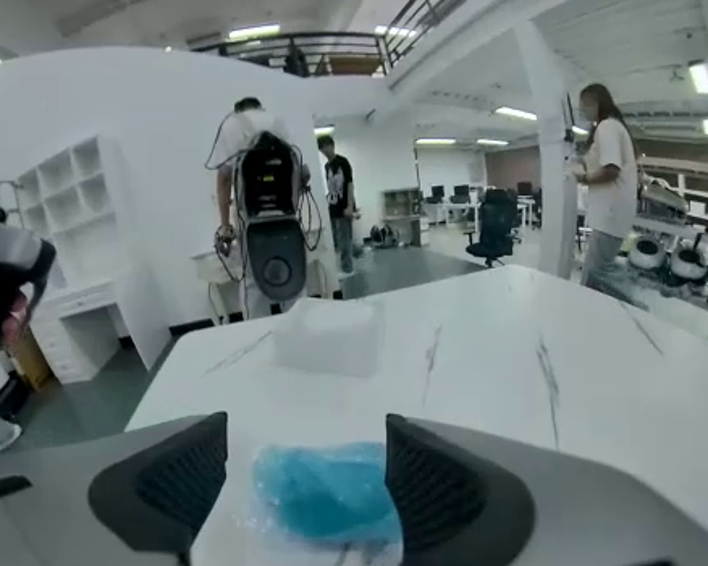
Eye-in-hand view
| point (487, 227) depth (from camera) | 317 cm |
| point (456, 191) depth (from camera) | 635 cm |
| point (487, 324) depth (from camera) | 31 cm |
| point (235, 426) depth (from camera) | 17 cm |
